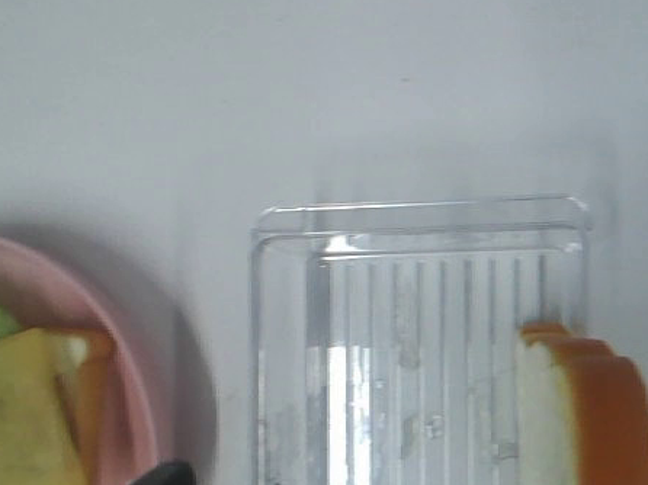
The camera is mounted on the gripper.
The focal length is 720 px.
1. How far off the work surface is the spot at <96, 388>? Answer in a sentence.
Its height is 18 mm.
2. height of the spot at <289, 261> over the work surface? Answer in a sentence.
Its height is 0 mm.
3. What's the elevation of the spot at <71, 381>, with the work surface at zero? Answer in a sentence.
It's 29 mm up.
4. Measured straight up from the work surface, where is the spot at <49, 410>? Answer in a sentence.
Its height is 39 mm.
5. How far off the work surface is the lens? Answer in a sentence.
The camera is at 326 mm.
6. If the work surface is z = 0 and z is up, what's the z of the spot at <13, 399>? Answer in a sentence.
Its height is 36 mm.
